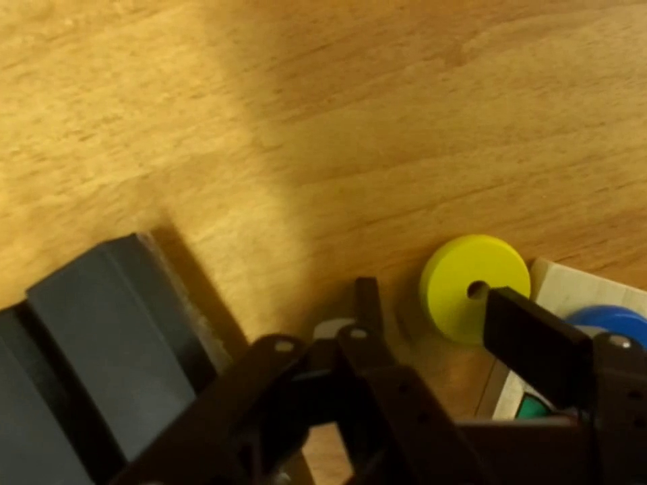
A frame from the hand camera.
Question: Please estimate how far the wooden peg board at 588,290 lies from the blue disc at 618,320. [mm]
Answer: The distance is about 13 mm.

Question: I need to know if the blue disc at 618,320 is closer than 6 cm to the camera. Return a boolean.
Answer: False

